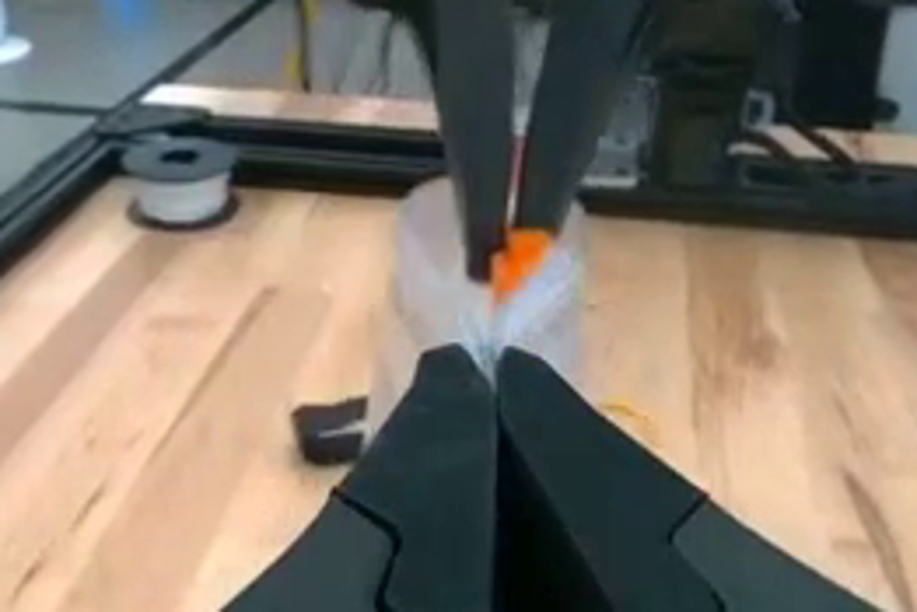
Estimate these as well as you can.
Give your best guess for how wide the small spool located at 176,166 is. I need it in cm.
5 centimeters.
What distance separates the small spool located at 176,166 from the camera in cm?
68 centimeters.
